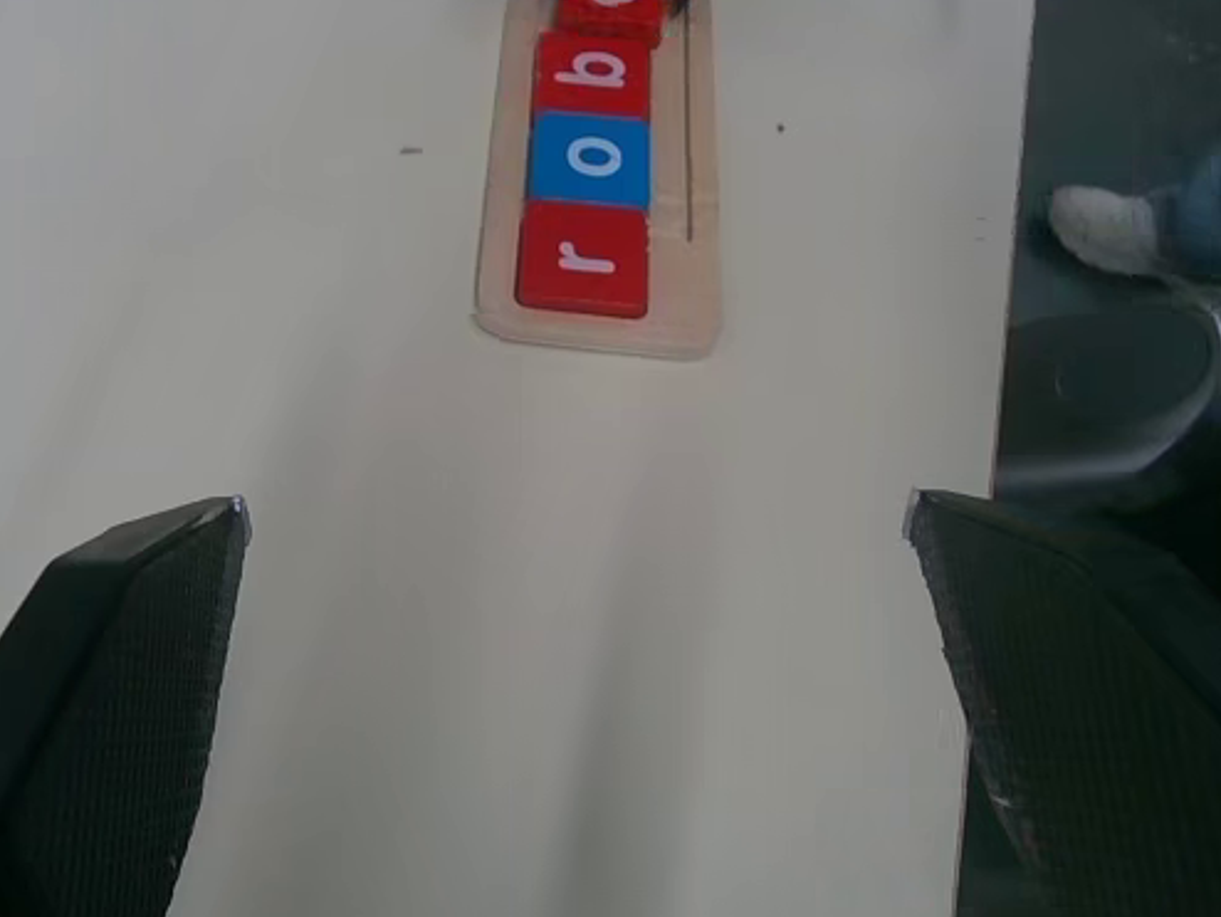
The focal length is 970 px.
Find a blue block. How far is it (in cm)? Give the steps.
Pixel: (589, 159)
Edge pixels: (533, 154), (648, 164)
Apparent size = sqrt((648 - 533)**2 + (164 - 154)**2) = 115 px
Real size ~ 2.9 cm
Depth = focal length * real size / apparent size = 970 * 2.9 / 115 = 24.5 cm
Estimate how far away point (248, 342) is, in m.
0.227
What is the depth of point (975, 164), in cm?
27.0
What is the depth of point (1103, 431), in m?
0.410
